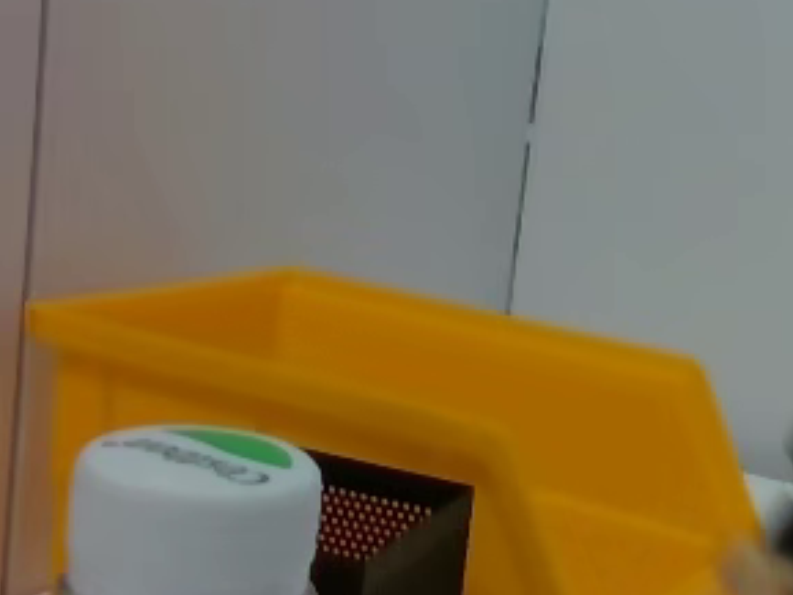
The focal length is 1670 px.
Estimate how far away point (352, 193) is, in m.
0.782
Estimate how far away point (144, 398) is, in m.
0.531
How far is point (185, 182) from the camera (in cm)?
65.8
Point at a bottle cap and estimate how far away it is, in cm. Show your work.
Pixel: (193, 519)
Edge pixels: (69, 521), (315, 533)
Size in pixels = sqrt((315 - 69)^2 + (533 - 521)^2) = 246 px
Real size ≈ 3.1 cm
Depth = focal length * real size / size in pixels = 1670 * 3.1 / 246 = 21.0 cm
